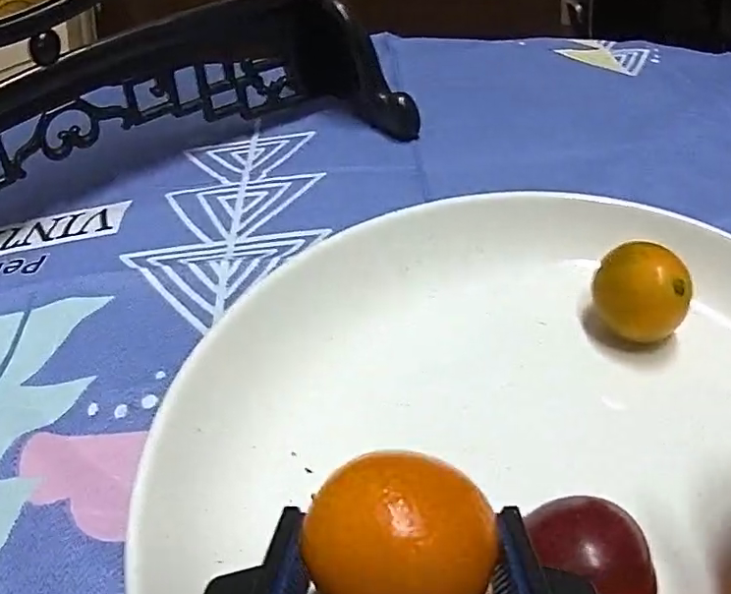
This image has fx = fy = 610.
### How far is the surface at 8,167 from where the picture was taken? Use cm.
30.1

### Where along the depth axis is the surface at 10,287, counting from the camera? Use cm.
28.0

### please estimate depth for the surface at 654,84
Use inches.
16.8

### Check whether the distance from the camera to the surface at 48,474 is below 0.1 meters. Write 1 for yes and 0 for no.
0

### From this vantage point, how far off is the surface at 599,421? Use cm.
18.3

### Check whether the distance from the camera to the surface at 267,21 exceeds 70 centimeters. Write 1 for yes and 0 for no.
0

